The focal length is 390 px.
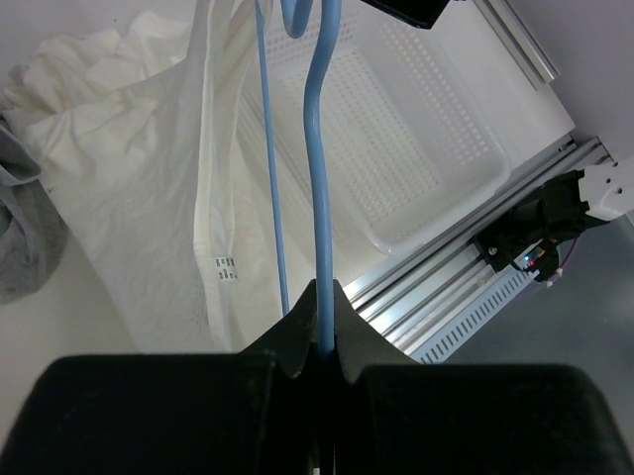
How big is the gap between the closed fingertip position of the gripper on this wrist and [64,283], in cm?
40.5

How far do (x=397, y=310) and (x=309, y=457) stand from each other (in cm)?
49.0

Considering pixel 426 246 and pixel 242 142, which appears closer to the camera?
pixel 242 142

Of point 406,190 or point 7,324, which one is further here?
point 406,190

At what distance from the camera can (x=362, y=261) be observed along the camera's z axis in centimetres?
55.0

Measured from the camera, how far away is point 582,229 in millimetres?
528

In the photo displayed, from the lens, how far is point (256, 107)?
0.552 meters

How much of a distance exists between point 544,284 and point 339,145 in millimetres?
417

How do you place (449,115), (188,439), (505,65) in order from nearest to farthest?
(188,439), (449,115), (505,65)

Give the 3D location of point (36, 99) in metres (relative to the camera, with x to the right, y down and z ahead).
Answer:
(-0.305, -0.148, 0.408)

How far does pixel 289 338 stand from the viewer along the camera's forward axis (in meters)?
0.088

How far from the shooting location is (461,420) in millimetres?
30

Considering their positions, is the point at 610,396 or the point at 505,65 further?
the point at 505,65

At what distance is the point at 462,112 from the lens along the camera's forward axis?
0.563 metres

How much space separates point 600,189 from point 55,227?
655mm

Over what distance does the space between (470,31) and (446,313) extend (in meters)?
0.541

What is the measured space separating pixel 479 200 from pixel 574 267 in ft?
1.006

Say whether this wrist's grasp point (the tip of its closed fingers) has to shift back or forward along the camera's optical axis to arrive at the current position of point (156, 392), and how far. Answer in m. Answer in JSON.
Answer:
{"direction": "back", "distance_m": 0.117}

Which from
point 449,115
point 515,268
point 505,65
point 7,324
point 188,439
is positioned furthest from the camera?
point 505,65

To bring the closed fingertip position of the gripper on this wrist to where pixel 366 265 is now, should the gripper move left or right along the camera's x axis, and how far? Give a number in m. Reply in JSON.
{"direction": "right", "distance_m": 0.061}

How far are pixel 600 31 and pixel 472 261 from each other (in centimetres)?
48.3

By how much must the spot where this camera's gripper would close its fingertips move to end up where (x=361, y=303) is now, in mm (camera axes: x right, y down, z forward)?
(53, 71, 386)

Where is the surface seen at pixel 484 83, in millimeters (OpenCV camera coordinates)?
(302, -288, 713)

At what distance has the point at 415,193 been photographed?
23.79 inches

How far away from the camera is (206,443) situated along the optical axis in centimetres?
3.0

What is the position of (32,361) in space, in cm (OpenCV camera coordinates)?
(-30.7, 13.1, 40.5)

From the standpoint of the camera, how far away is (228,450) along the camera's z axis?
2.9 centimetres
